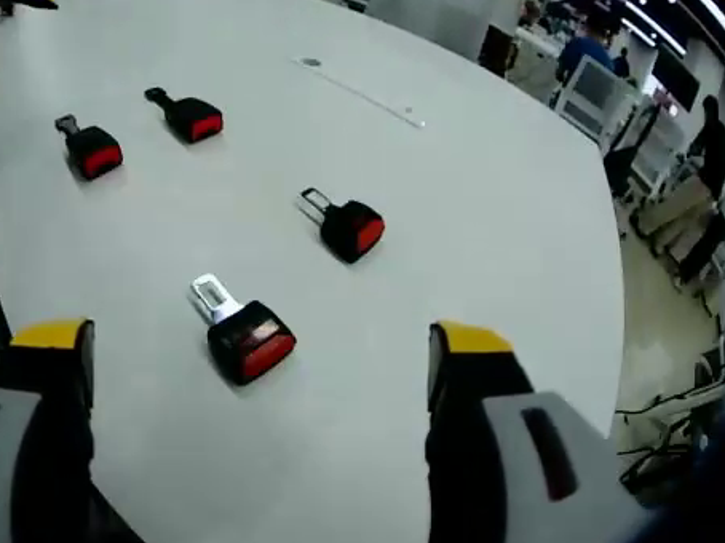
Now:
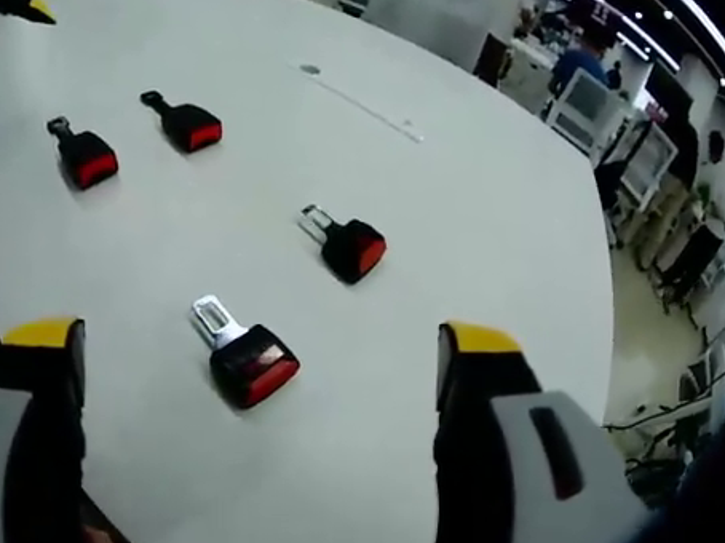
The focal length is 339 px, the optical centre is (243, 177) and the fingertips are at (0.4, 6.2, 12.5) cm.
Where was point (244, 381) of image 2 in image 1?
[240, 356]
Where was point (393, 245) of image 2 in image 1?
[389, 224]
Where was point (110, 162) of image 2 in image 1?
[116, 153]
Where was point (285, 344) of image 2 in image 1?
[280, 318]
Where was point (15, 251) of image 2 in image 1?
[23, 242]
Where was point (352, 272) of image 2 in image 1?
[350, 252]
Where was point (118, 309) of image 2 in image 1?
[124, 292]
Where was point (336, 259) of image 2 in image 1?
[334, 239]
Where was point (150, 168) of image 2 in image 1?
[154, 158]
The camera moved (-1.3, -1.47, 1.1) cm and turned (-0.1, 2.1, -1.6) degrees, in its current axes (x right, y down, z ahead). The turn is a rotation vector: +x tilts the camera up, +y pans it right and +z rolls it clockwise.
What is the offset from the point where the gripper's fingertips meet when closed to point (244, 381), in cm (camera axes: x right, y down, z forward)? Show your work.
Same point in image 1: (240, 356)
Lens distortion: too large to triangulate
Estimated depth ≈ 18.7 cm
Right of the camera ≈ 0.1 cm
Down from the camera ≈ 12.9 cm
Offset = (right, down, depth) - fingertips = (0.1, 12.9, 18.7) - (0.4, 6.2, 12.5) = (-0.3, 6.7, 6.2) cm
If I closed now, would that point be between the fingertips? no
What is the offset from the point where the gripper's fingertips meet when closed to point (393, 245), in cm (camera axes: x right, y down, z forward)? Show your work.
Same point in image 1: (389, 224)
Lens distortion: too large to triangulate
Estimated depth ≈ 31.7 cm
Right of the camera ≈ 15.3 cm
Down from the camera ≈ 6.9 cm
Offset = (right, down, depth) - fingertips = (15.3, 6.9, 31.7) - (0.4, 6.2, 12.5) = (14.9, 0.7, 19.2) cm
If I closed now, would that point be between the fingertips? no
